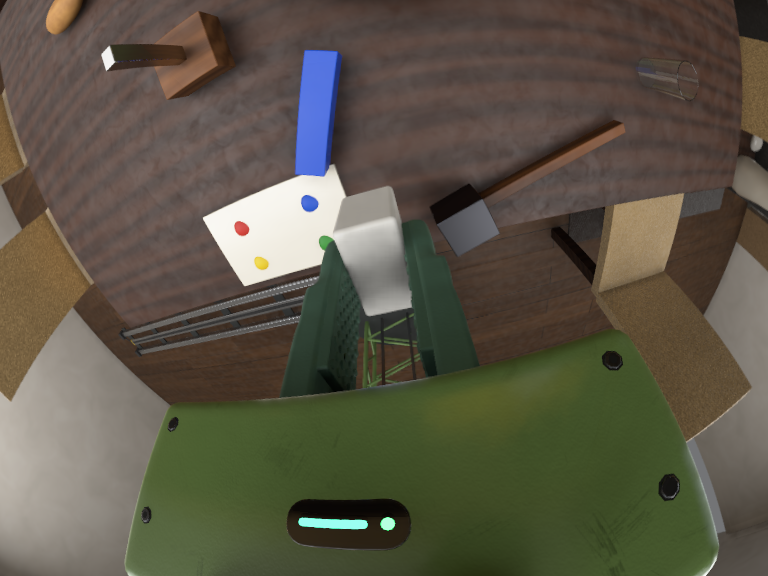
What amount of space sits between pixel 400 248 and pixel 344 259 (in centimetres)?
2.1

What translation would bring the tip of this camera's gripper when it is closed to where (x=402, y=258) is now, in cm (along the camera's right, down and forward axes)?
(0.9, 1.5, -3.5)

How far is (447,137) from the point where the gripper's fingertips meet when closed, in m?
0.341

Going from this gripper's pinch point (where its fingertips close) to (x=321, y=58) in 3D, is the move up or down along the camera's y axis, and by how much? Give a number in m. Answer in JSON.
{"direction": "up", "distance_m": 0.263}

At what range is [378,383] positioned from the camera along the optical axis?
2134 millimetres

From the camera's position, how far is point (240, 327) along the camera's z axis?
1.699 meters

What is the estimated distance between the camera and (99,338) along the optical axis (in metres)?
1.874

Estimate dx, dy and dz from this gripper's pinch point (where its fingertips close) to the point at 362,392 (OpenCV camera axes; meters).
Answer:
(-0.002, 0.045, -0.093)

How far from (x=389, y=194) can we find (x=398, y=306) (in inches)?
1.87

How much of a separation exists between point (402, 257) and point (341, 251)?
0.023m

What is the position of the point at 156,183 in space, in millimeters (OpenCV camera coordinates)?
(-431, -198, 410)

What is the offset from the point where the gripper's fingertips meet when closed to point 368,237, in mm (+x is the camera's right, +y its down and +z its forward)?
(-4, 9, -41)

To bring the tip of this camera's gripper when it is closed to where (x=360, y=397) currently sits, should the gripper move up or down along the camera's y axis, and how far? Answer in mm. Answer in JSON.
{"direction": "down", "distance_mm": 46}

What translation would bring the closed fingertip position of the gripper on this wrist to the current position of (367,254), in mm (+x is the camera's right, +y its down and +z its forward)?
(-4, 14, -36)

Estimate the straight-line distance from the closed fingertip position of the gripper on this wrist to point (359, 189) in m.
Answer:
0.338

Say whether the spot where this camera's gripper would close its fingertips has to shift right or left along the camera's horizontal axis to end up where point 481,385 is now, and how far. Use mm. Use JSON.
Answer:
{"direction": "right", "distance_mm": 18}

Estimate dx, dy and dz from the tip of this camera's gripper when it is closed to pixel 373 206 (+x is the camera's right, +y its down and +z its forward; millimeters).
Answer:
(-2, -5, -33)

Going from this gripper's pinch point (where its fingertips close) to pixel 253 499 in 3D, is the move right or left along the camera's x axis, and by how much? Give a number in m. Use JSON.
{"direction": "left", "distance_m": 0.020}

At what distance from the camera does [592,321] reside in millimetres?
1803

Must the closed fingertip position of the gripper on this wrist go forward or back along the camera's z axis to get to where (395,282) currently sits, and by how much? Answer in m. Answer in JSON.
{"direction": "back", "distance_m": 0.028}
